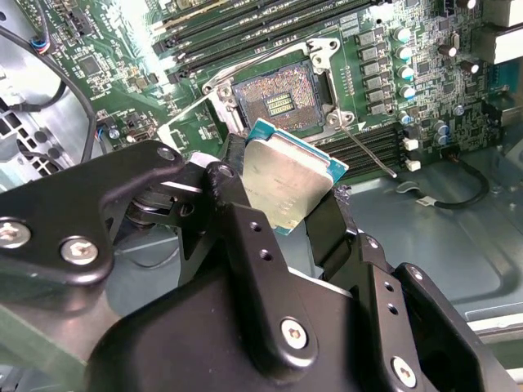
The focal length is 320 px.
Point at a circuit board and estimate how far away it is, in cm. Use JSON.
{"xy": [144, 57], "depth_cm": 22.8}
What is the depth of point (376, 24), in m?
0.214
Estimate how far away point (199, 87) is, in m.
0.240
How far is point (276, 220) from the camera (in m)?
0.159
